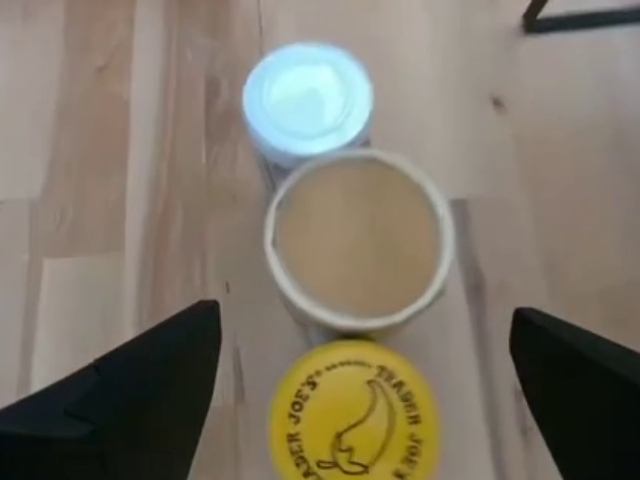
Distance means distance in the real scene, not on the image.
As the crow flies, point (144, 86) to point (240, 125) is six centimetres.
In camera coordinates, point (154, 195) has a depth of twenty-seven centimetres.
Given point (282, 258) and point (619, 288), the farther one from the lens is point (619, 288).
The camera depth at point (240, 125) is twenty-nine centimetres.
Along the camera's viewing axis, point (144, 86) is thirty centimetres out.
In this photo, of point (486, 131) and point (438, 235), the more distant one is point (486, 131).
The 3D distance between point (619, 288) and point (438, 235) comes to sixteen centimetres.
